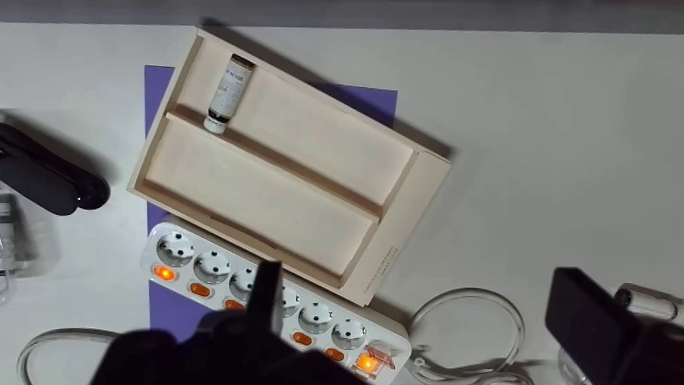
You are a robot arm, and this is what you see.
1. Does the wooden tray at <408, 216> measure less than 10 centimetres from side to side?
no
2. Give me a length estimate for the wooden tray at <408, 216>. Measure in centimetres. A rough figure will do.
Probably 29 centimetres.
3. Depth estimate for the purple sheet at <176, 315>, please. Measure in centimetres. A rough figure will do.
Around 59 centimetres.
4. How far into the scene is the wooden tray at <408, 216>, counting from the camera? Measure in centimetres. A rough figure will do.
Estimated at 53 centimetres.
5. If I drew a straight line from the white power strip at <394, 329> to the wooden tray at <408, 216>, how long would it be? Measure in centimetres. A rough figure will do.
My estimate is 13 centimetres.
